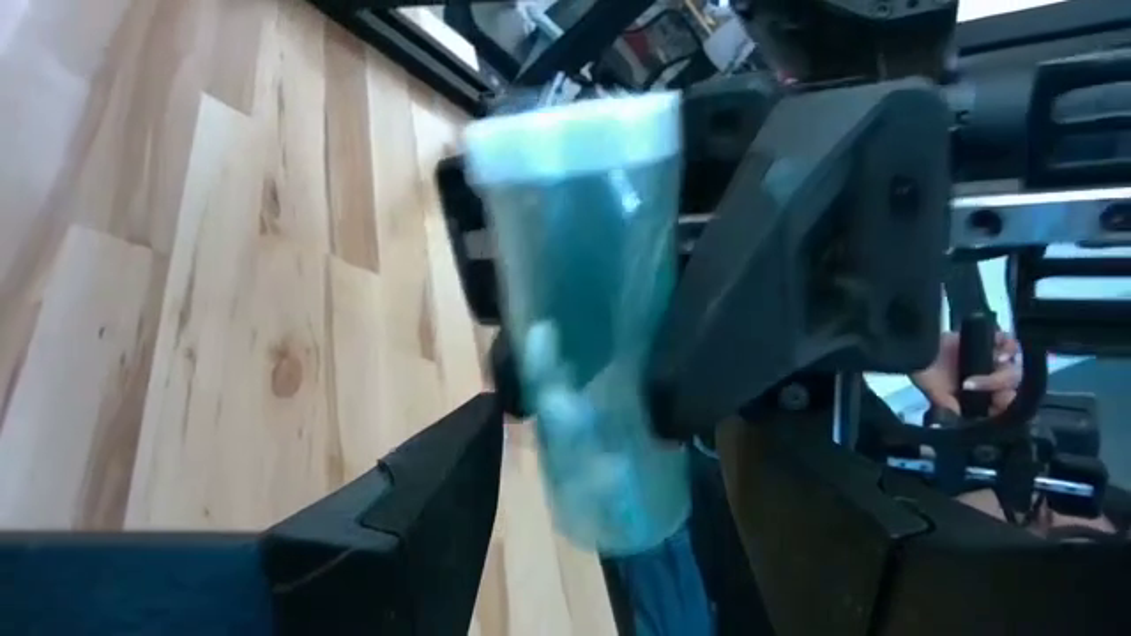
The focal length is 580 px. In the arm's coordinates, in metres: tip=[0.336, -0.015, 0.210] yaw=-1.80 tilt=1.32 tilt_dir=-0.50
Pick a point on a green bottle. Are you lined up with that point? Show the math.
Green bottle: at (584, 336)
Where the gripper would land, going straight down: (622, 422)
Gap right in the image ≈ -0.025 m
Gap up in the image ≈ -0.006 m, after correcting for the viewing angle (in raw pixels, the point is above the landing spot)
Image right, in the arm's axes = (cos(yaw), sin(yaw)) = (cos(-1.80), sin(-1.80)) = (-0.227, -0.974)
Image up, in the arm's axes = (-sin(yaw), cos(yaw)) = (0.974, -0.227)
Move = gap right × image right + gap up × image up = -0.025 × (-0.227, -0.974) + (-0.006) × (0.974, -0.227) = (0.000, 0.026) m
New position = tip + move = (0.336, -0.015) + (0.000, 0.026) = (0.336, 0.011) m
Distance to move = √(0.000² + 0.026²) = 0.026 m
Lined up (within 0.02 m)? 0.026 ≥ 0.02, so no
